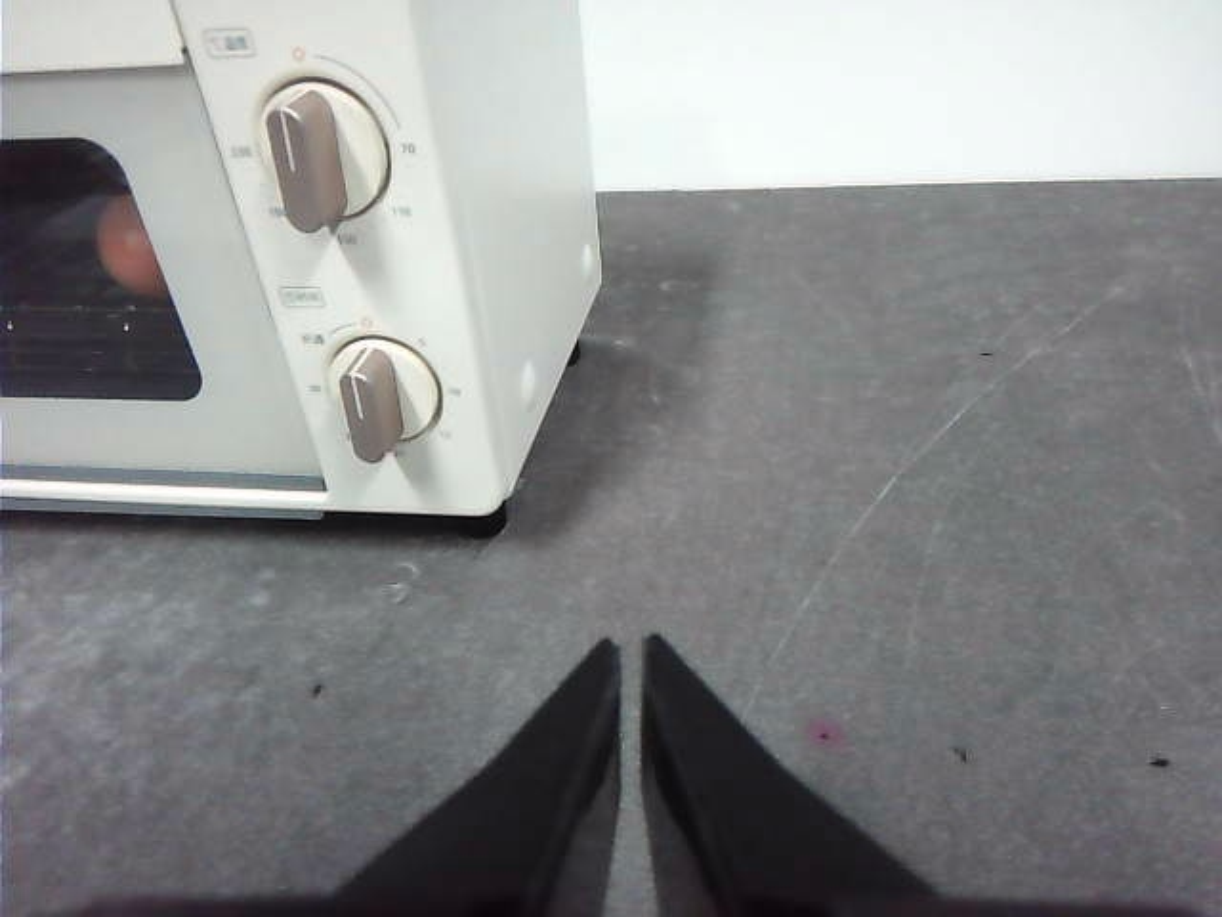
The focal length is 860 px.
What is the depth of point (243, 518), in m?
0.35
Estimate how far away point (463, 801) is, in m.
0.08
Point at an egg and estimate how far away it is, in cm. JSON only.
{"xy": [126, 247], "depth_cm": 26.3}
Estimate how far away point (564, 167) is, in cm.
35.8
